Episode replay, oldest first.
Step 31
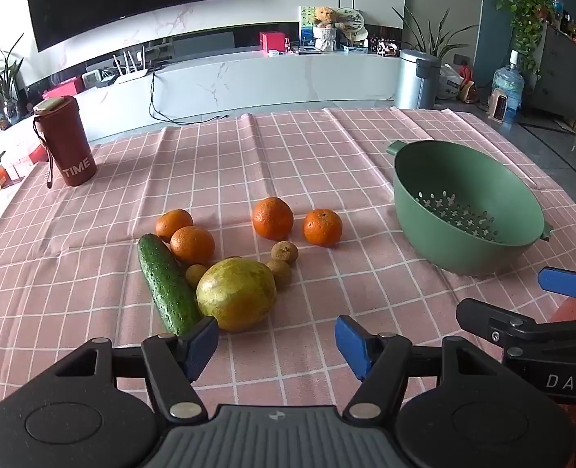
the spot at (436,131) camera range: 22.8 in
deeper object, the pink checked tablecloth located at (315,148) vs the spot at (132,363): the pink checked tablecloth located at (315,148)
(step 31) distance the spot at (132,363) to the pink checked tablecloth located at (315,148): 18.4 in
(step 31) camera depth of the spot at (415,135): 21.8 in
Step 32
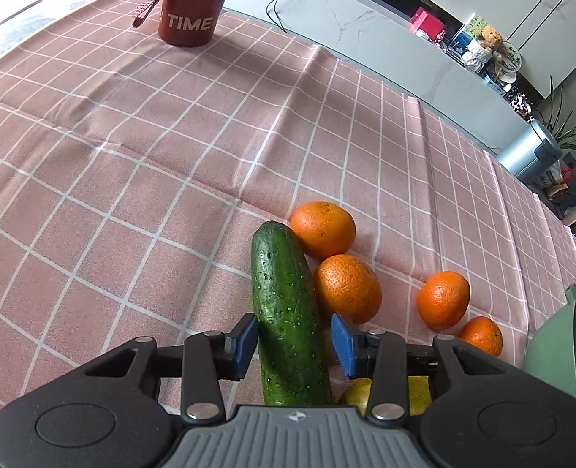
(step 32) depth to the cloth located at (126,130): 8.7 in
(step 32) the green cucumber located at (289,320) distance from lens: 6.2 in
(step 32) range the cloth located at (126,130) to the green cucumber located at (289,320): 7.6 in
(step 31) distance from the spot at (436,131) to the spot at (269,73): 50.7 in
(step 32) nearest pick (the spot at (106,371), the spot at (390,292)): the spot at (106,371)
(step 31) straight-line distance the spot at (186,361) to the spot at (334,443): 2.2 in
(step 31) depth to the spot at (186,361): 3.4 in
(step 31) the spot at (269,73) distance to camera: 62.0 in
